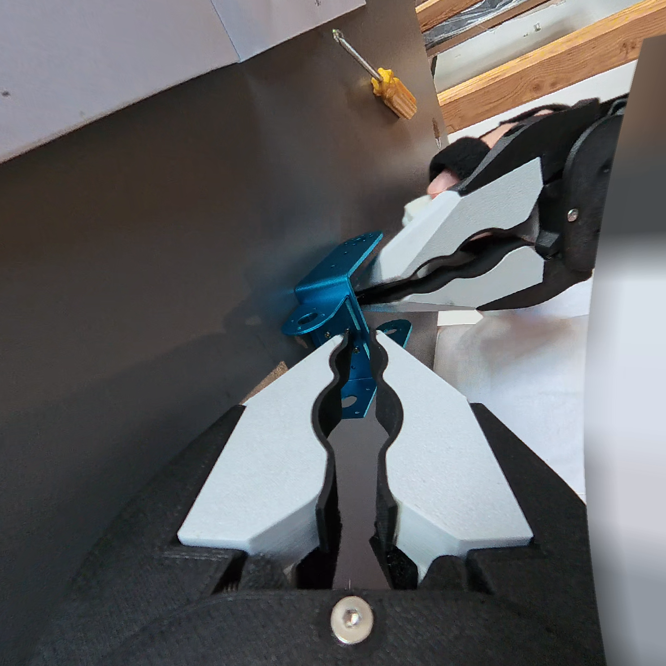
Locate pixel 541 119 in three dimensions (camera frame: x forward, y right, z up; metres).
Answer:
(0.158, 0.091, 0.091)

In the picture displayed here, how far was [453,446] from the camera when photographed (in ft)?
0.26

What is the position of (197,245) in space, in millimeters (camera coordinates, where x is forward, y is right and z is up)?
(116, -40, 26)

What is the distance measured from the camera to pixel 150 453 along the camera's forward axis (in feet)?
0.30

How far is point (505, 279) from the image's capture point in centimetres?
18.7

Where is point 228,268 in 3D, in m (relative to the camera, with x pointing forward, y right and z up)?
(0.126, -0.034, 0.020)

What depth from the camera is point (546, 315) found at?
0.30 m

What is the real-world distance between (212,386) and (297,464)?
0.05 metres

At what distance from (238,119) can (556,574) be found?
164 mm

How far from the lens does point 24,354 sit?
0.247 feet

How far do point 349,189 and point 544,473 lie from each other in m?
0.19

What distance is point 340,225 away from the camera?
0.20 metres

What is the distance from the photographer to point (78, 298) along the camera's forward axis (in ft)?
0.28

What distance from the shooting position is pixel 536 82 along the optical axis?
6.437 feet

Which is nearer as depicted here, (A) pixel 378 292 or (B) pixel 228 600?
(B) pixel 228 600

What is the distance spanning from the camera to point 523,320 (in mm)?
306

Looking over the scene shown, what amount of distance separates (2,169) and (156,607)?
0.09 meters

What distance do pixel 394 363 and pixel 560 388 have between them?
0.22m

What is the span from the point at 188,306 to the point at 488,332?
270 mm
